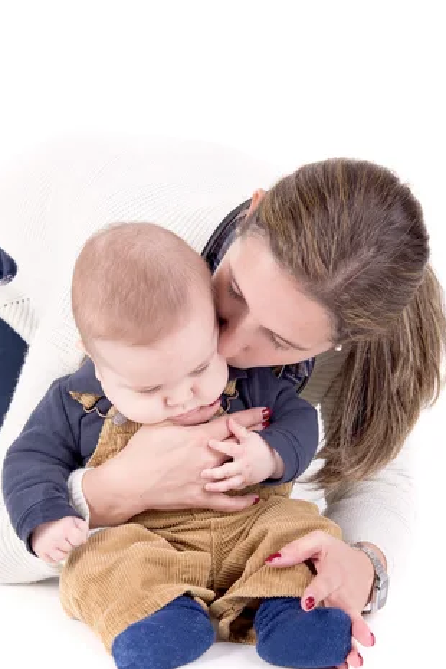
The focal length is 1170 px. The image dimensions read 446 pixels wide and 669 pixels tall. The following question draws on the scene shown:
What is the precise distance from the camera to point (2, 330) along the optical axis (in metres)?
3.21

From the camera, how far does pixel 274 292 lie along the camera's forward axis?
204 centimetres

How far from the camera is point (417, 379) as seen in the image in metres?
2.56

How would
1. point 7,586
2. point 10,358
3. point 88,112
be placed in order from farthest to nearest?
point 88,112 → point 10,358 → point 7,586

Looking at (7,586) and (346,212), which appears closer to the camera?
(346,212)

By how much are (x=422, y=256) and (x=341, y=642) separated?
0.69 metres

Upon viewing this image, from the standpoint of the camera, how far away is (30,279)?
3039 mm

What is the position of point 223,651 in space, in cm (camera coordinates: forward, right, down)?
(217, 0, 59)

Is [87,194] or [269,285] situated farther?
[87,194]

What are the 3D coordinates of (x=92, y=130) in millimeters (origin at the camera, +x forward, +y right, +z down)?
(3201, -359, -563)

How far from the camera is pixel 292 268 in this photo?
2.01 meters

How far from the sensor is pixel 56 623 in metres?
2.31

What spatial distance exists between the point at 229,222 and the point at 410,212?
0.49m

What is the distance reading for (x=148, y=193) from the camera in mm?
2675

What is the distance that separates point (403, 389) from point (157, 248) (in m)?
0.79

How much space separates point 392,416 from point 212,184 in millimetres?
673

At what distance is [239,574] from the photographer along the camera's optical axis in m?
2.23

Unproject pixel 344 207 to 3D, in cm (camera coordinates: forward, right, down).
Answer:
(198, 21, -21)

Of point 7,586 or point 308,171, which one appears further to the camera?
point 7,586

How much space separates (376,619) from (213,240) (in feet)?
2.75

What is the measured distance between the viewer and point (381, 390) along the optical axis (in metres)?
2.55

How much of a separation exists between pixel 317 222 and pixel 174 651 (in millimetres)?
783

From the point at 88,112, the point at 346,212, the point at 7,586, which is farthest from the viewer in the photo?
the point at 88,112
